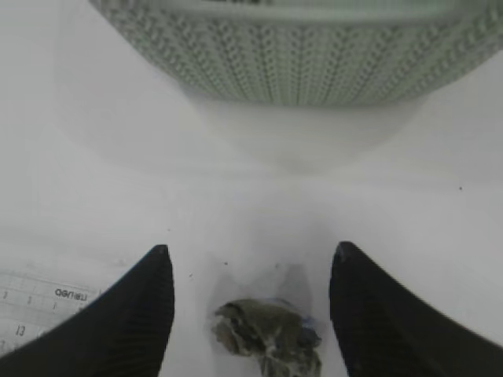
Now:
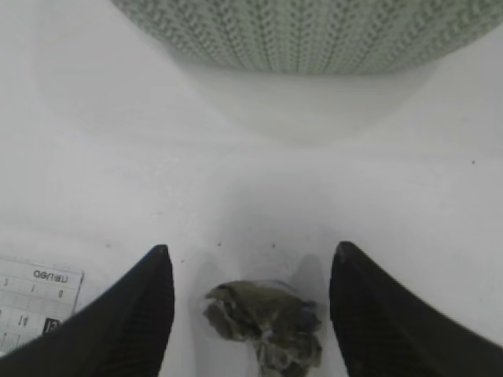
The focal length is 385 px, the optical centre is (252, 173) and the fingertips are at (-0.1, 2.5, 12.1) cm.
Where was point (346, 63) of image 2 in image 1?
[346, 91]
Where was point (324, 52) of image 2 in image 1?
[325, 79]
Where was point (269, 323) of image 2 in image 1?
[272, 339]
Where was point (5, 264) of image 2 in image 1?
[28, 282]
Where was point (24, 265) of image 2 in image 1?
[46, 284]
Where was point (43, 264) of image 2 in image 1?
[64, 283]
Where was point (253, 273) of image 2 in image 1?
[257, 292]
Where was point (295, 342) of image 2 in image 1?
[296, 356]
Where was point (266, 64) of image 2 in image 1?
[267, 91]
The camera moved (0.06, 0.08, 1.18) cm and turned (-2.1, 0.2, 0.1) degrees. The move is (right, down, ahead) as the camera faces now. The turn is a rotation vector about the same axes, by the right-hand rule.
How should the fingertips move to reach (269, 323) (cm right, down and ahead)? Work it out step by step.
In image 1: (272, 339)
Lens distortion: too large to triangulate
Depth: about 10.5 cm
Right of the camera = (x - centre x) * depth / focal length = (269 - 252) * 10.5 / 385 = 0.5 cm
Down from the camera = (y - centre y) * depth / focal length = (323 - 173) * 10.5 / 385 = 4.1 cm
Offset = (right, down, depth) - fingertips = (0.5, 4.1, 10.5) - (-0.1, 2.5, 12.1) = (0.6, 1.6, -1.6) cm
Between the fingers? yes
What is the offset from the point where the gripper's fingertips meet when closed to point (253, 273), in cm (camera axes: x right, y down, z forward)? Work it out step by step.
In image 1: (257, 292)
Lens distortion: small
With the camera's turn undone = (257, 292) rotated by (2.1, -0.2, -0.1) degrees = (256, 277)
Disparity in y = 277 - 273 = 4 px, too small to triangulate
Depth: about 13.7 cm
Right of the camera = (x - centre x) * depth / focal length = (253 - 252) * 13.7 / 385 = 0.0 cm
Down from the camera = (y - centre y) * depth / focal length = (273 - 173) * 13.7 / 385 = 3.6 cm
Offset = (right, down, depth) - fingertips = (0.0, 3.6, 13.7) - (-0.1, 2.5, 12.1) = (0.1, 1.1, 1.6) cm
Between the fingers? maybe
